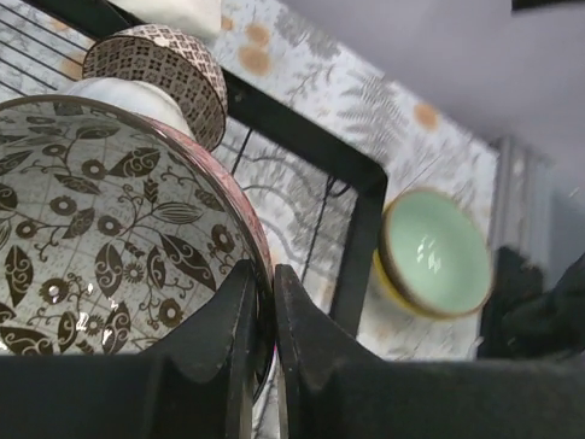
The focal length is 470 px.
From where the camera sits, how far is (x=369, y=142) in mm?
548

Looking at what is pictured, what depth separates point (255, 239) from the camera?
127 mm

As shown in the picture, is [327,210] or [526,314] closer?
[327,210]

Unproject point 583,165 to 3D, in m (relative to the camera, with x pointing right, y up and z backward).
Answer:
(0.417, 0.077, -0.694)

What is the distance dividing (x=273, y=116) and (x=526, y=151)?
0.441 meters

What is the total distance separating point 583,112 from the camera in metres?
0.627

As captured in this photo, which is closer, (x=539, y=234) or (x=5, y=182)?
(x=5, y=182)

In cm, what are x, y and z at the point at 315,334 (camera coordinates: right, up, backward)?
(0.4, -2.1, -8.9)

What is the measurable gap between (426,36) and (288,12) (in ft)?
0.581

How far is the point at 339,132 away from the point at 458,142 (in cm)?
18.9

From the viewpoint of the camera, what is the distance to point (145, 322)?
16.8 centimetres

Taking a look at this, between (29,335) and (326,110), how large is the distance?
1.418ft

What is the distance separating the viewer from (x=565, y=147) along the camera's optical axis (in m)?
0.680

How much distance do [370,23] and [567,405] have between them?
639 millimetres

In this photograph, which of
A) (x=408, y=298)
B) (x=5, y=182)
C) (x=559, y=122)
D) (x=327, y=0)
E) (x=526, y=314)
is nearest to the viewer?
(x=5, y=182)

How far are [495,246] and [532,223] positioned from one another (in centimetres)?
9.1

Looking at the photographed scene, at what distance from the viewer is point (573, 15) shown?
0.534 m

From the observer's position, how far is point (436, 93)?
2.187 feet

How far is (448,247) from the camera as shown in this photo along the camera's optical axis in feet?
1.530

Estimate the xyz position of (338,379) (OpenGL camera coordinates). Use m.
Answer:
(0.004, -0.014, -0.040)

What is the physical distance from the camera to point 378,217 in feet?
1.385

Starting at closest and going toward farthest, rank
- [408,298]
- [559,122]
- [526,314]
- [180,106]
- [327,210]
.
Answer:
[180,106] → [408,298] → [327,210] → [526,314] → [559,122]
